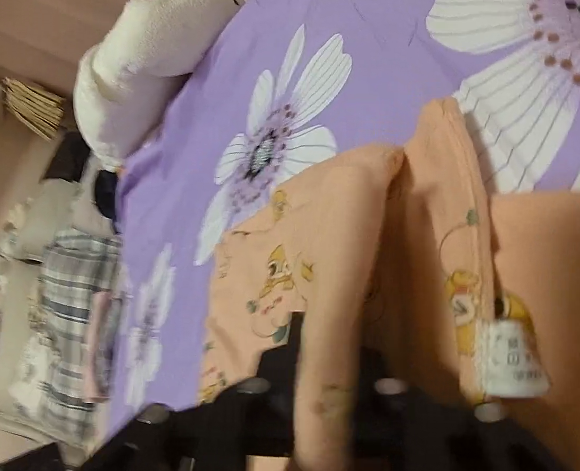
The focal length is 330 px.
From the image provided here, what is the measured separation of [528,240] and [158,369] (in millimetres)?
392

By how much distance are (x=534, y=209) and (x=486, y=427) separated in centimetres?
6.5

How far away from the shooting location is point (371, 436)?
0.068m

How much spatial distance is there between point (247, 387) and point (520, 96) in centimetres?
14.7

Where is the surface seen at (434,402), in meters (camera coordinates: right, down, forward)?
(0.036, 0.043, 0.069)

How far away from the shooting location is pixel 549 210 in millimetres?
74

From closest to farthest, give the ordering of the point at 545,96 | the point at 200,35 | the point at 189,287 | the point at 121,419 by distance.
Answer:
the point at 545,96, the point at 189,287, the point at 200,35, the point at 121,419

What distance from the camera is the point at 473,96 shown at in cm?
12.2

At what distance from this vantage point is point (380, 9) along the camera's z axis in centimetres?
19.7

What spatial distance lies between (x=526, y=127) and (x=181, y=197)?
0.466 m

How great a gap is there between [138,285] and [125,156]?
0.259 meters

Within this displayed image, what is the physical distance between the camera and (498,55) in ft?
0.370

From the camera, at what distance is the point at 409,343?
0.328 ft

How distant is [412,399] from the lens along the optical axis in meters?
0.071

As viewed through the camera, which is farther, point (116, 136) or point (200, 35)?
point (116, 136)

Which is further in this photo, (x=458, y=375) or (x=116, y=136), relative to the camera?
(x=116, y=136)

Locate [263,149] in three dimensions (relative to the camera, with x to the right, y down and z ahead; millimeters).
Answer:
(-25, -80, 294)

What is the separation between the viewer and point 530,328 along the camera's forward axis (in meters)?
0.068

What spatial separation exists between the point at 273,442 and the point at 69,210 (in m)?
1.406

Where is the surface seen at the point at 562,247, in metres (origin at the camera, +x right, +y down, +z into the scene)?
(0.076, 0.003, 0.068)

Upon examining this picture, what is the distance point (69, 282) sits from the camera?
0.885m

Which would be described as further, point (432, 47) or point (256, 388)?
point (432, 47)

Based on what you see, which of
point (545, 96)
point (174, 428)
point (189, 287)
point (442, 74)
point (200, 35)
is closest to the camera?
point (174, 428)
